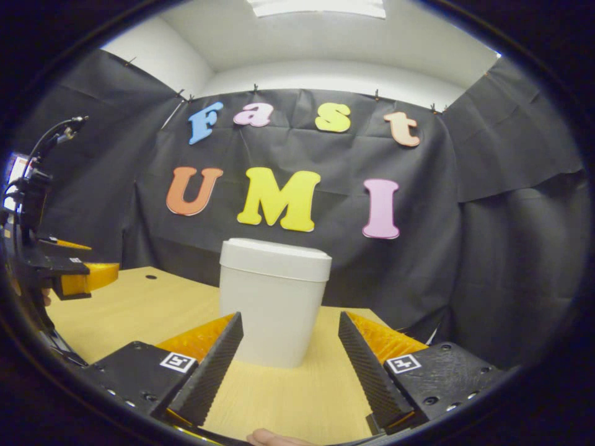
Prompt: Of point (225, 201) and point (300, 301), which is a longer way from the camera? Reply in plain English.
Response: Point (225, 201) is deeper.

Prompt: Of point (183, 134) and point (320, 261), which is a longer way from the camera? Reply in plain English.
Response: Point (183, 134) is deeper.

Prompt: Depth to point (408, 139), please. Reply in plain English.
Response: The camera is 85.9 centimetres from point (408, 139).

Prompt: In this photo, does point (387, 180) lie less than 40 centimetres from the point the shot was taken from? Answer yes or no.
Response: No.

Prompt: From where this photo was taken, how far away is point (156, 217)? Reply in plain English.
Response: The depth is 87.5 centimetres.

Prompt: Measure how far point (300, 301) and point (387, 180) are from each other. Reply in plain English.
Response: ~76.7 centimetres

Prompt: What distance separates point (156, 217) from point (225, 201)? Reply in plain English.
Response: Best guess: 43.0 centimetres.

